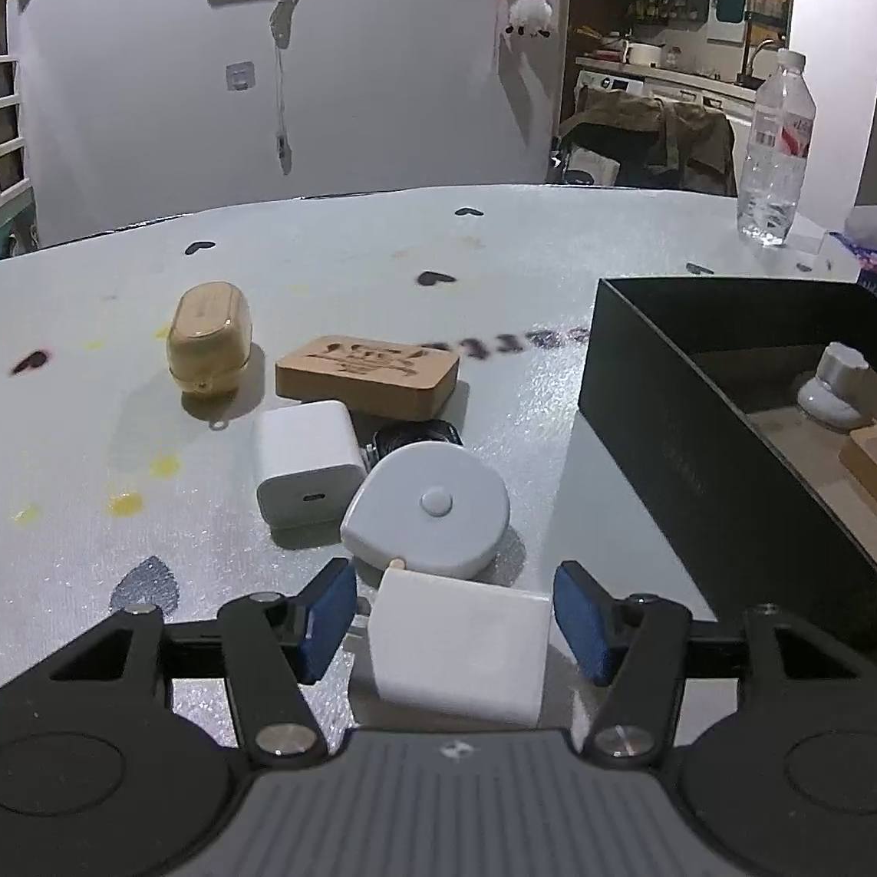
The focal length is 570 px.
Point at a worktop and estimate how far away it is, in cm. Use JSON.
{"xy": [72, 462], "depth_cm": 22.9}
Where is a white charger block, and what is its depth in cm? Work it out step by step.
Location: (460, 647)
Edges: (366, 634), (546, 661)
Size in pixels = sqrt((546 - 366)**2 + (661 - 634)**2) = 182 px
Physical size ~ 4.8 cm
Depth = focal length * physical size / size in pixels = 570 * 4.8 / 182 = 15.0 cm
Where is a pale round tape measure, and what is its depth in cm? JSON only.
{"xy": [425, 508], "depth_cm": 19.2}
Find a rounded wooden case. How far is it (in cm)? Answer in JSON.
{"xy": [209, 337], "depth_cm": 25.0}
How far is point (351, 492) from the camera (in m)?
0.207
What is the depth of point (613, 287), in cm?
23.9
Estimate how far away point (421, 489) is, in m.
0.196
